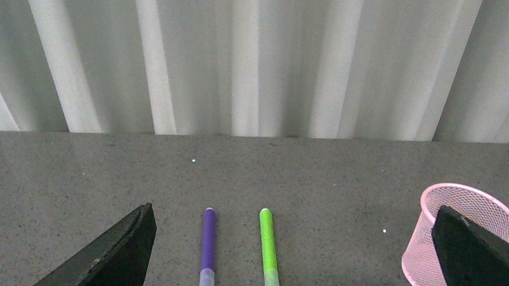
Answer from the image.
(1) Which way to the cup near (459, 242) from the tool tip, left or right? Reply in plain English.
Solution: With respect to the fingers, the cup near (459, 242) is located on the right.
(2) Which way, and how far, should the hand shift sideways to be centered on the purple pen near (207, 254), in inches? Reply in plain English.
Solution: Centering the tool tip on the purple pen near (207, 254) calls for a sideways translation of 2.7 in to the left.
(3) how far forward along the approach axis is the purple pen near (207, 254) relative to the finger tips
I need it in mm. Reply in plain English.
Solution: Ignoring sideways offset, the purple pen near (207, 254) is ahead of the fingertips along the approach axis by 204 mm.
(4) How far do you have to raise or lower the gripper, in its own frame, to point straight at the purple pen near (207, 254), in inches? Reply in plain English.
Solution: For the arm to point straight at the purple pen near (207, 254), its up/down shift in gripper coordinates is 9.3 in down.
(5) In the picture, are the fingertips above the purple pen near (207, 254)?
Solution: Yes.
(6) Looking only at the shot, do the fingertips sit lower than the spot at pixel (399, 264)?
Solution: No.
